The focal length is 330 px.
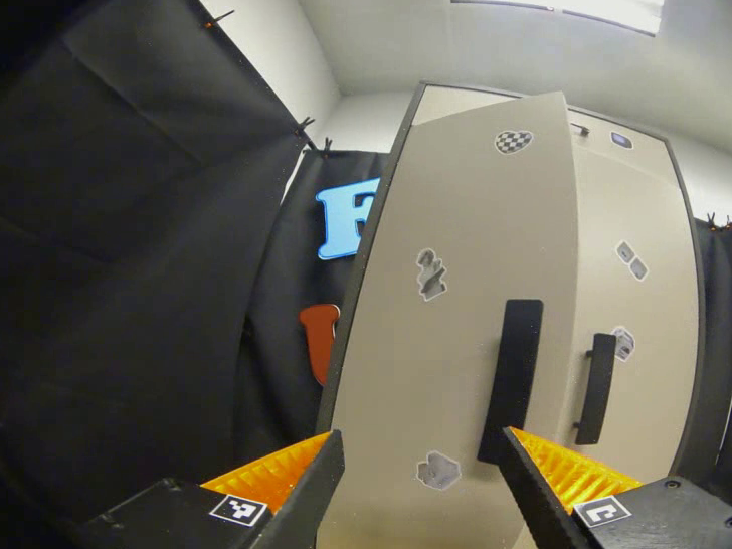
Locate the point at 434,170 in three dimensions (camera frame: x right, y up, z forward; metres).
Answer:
(0.073, 0.134, 0.345)

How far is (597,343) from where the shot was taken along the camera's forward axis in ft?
0.715

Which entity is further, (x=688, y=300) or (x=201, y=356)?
(x=201, y=356)

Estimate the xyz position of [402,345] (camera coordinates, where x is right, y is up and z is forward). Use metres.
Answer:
(0.032, -0.072, 0.284)

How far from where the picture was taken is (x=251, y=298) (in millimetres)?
1101

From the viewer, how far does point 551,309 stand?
0.221 metres

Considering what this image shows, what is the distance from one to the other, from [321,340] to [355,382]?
2.424ft

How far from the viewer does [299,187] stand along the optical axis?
1.297m

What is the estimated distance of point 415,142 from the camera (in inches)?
15.24

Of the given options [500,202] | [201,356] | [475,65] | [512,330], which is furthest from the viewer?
[475,65]

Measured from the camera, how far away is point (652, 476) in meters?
0.205

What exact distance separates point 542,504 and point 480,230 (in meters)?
0.258

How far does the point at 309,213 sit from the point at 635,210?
108.8 centimetres

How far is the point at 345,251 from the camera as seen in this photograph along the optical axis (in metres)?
1.136

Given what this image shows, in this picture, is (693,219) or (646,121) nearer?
(693,219)

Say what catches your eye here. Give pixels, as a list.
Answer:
- small square black-and-white marker sticker [237,510]

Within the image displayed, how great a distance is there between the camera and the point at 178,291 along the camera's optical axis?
0.774m

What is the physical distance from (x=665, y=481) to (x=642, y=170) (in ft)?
1.838
